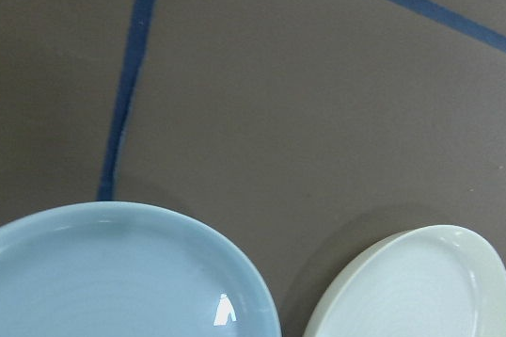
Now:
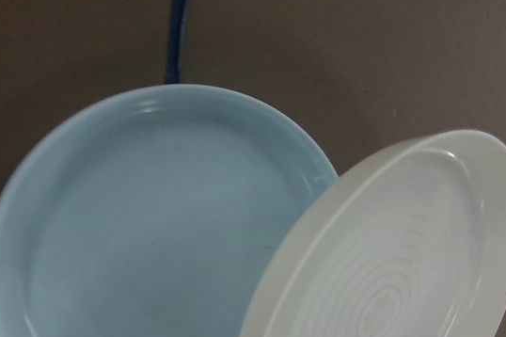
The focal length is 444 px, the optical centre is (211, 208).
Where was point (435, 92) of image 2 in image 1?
[379, 196]
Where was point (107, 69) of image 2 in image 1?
[40, 179]
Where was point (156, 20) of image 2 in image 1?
[94, 132]
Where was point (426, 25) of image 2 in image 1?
[369, 134]
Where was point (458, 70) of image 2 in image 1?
[401, 174]
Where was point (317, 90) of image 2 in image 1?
[259, 197]
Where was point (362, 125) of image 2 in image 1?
[305, 229]
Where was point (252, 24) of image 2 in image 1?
[193, 134]
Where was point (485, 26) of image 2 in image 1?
[428, 134]
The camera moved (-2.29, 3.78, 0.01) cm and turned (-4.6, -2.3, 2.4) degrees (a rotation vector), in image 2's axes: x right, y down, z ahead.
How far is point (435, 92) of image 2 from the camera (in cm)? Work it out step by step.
Match in image 1: (379, 196)
Lens distortion: small
With the camera's turn undone = (379, 196) rotated by (4.6, 2.3, -2.4) degrees = (399, 152)
Shift in y = 152 − 92 = 60 px
Pixels from centre = 152 − 208 = -56 px
Depth = (focal length × move down − pixels from centre × move ahead) ÷ shift = (444 × 3.78 − (-56) × 0.01) ÷ 60 = (1678.32 − (-0.56)) ÷ 60 = 1678.88 ÷ 60 = 28.0 cm
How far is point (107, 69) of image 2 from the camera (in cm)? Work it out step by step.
Match in image 1: (40, 179)
Lens distortion: small
With the camera's turn undone = (40, 179) rotated by (4.6, 2.3, -2.4) degrees = (57, 150)
Shift in y = 150 − 69 = 81 px
Pixels from centre = 150 − 208 = -58 px
Depth = (focal length × move down − pixels from centre × move ahead) ÷ shift = (444 × 3.78 − (-58) × 0.01) ÷ 81 = (1678.32 − (-0.58)) ÷ 81 = 1678.9 ÷ 81 = 20.7 cm
